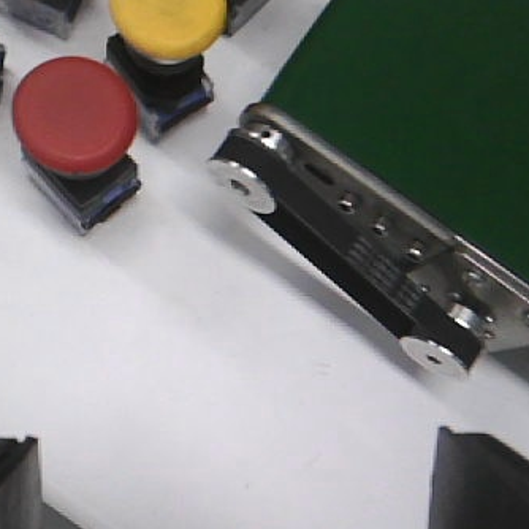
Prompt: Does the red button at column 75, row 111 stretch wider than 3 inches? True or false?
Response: False.

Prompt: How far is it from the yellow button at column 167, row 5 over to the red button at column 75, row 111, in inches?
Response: 1.9 inches

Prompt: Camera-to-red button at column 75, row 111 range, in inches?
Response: 9.6 inches or so.

